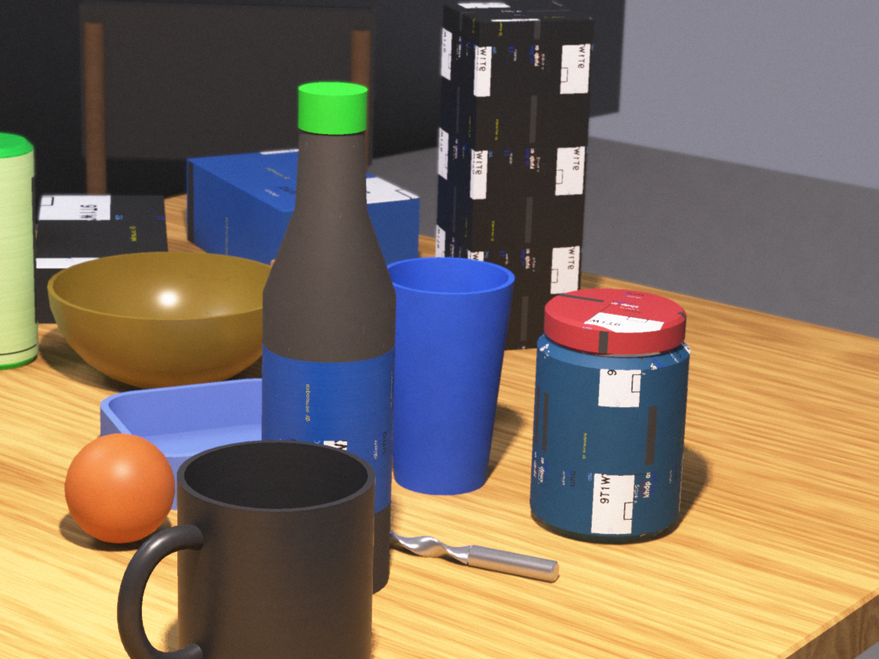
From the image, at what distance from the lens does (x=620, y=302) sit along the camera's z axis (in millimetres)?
1071

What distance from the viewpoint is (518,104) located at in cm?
130.9

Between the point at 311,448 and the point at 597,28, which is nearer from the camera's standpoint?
the point at 311,448

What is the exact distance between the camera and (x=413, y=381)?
1.100 m

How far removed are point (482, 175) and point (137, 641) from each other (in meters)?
0.528

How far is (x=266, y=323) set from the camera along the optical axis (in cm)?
96.8

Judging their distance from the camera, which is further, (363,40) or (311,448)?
(363,40)

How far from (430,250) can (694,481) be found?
46.9cm

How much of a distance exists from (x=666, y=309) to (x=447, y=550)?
16.0 cm

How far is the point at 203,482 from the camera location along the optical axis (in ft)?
2.989

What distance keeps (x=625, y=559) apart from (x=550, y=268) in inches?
13.22

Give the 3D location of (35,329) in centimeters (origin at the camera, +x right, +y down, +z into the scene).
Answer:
(-24.1, 0.0, 129.9)

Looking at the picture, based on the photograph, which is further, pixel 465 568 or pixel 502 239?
pixel 502 239

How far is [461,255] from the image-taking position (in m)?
1.346

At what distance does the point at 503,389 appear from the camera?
1285 millimetres

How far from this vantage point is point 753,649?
3.140 feet

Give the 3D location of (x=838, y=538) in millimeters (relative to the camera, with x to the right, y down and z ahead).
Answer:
(198, 104, 1081)
